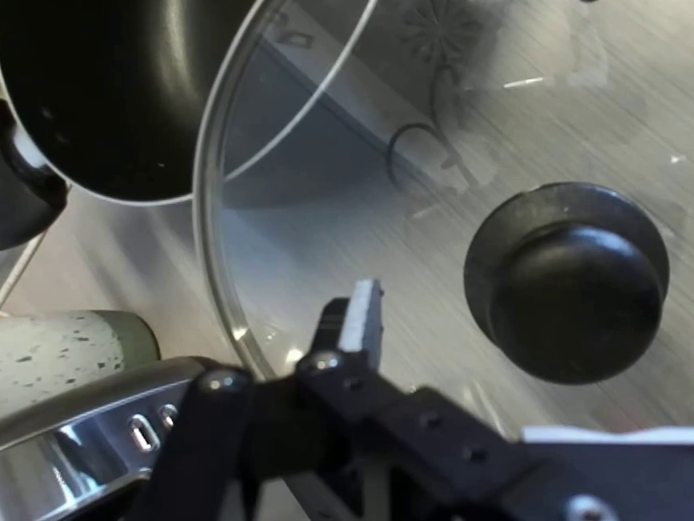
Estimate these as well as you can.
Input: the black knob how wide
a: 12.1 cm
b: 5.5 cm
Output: b
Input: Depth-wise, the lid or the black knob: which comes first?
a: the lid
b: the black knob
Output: b
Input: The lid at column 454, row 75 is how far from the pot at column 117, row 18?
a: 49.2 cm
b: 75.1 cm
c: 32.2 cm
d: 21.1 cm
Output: d
